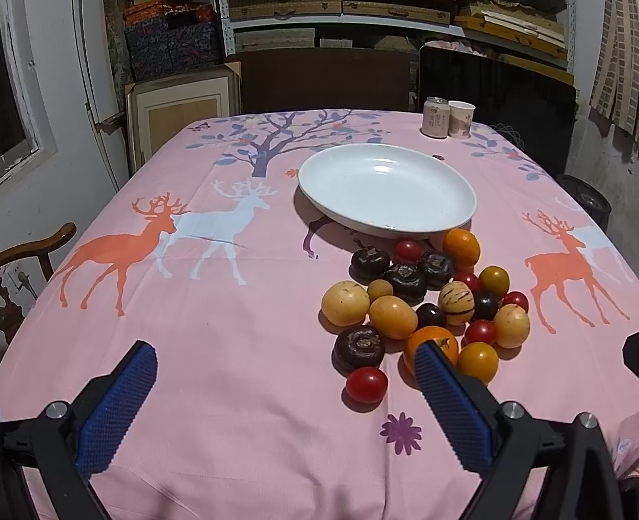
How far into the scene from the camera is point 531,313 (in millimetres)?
289

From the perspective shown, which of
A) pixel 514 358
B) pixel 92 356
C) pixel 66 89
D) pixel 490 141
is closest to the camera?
pixel 92 356

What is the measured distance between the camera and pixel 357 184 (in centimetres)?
47.3

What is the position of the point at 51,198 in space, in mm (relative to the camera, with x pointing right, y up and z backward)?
(-1163, 272, -981)

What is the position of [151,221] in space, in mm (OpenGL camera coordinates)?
(-233, 53, -390)

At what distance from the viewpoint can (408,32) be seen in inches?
48.79

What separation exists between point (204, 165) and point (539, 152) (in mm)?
1748

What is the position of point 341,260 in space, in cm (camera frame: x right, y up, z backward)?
(2.5, -0.1, -35.4)

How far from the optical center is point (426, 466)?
0.588 ft

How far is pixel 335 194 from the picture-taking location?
44.6cm

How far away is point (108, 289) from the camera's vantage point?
28.9 cm

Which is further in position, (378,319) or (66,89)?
(66,89)

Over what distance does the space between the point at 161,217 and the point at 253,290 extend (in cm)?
19.9

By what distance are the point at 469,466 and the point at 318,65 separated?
1.577 metres

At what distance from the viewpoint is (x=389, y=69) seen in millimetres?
1293

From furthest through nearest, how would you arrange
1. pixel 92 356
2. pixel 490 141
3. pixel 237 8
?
pixel 237 8, pixel 490 141, pixel 92 356

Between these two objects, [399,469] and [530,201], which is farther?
[530,201]

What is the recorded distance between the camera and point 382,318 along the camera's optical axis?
0.254m

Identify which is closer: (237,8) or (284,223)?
(284,223)

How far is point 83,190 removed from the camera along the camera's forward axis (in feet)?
3.875

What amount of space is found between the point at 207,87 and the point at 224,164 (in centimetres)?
107.5

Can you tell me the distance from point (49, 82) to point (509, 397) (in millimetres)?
1701

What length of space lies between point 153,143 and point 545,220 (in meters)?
1.701
